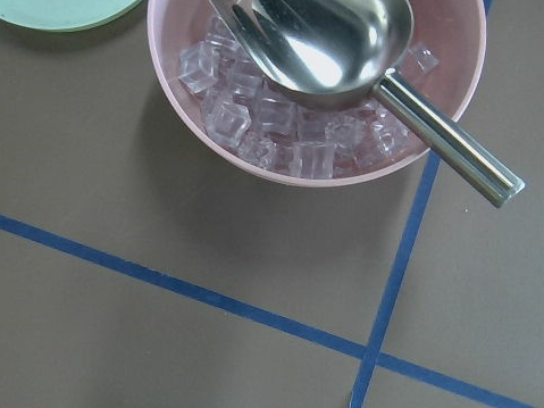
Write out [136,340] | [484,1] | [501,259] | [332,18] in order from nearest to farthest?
[332,18] < [136,340] < [501,259] < [484,1]

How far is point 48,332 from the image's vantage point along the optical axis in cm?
36.6

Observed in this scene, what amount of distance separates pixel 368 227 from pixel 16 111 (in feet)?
0.913

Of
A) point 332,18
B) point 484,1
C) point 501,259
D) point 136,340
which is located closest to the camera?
point 332,18

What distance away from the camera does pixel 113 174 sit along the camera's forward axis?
0.389 metres

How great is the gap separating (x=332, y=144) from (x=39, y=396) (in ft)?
0.877

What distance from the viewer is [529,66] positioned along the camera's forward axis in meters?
0.424

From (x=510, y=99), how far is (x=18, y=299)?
39.9 cm

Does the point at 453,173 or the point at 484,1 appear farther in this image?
the point at 484,1

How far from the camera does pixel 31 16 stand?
0.398m

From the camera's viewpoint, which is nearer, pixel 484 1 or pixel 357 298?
pixel 357 298

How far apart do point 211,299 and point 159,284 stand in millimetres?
40

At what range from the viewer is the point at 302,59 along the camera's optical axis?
0.310m

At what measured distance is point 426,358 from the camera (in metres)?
0.380

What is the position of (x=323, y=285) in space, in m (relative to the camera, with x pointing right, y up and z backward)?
(0.037, -0.060, -0.384)

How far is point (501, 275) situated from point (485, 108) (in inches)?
5.07

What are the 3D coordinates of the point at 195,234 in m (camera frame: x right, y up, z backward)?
(-0.056, -0.023, -0.385)

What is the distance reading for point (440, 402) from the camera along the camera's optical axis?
375 mm

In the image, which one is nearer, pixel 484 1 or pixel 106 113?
pixel 106 113

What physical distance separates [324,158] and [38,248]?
8.49 inches

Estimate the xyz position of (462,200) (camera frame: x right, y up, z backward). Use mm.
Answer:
(144, 2, -402)

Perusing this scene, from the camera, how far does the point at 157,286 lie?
1.237 ft

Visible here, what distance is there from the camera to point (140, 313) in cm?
37.3
